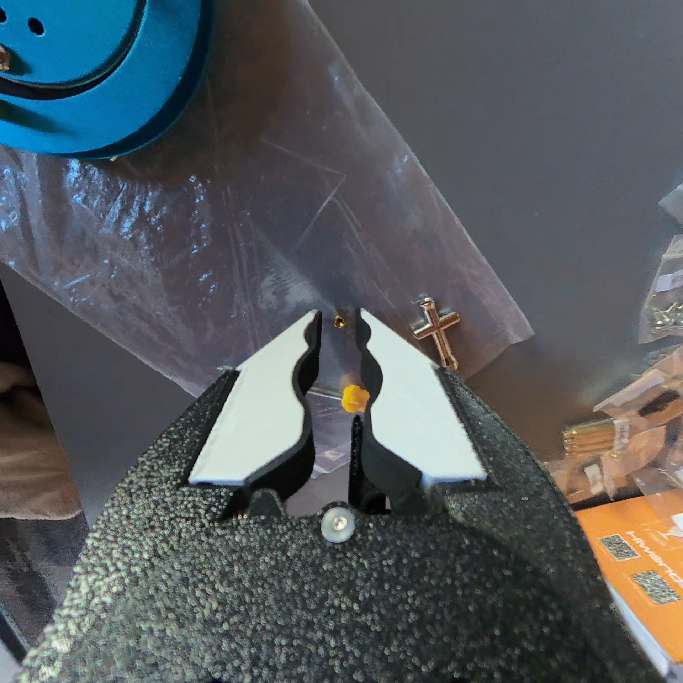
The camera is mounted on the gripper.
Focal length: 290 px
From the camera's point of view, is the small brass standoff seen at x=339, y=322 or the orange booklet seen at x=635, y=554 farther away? The orange booklet.
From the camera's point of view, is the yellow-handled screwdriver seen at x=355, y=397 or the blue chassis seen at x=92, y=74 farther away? The yellow-handled screwdriver.
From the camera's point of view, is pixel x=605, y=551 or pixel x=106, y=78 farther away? Pixel x=605, y=551.
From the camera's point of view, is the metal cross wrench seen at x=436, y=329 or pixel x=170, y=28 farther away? The metal cross wrench seen at x=436, y=329.
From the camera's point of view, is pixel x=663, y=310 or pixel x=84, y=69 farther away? Pixel x=663, y=310.
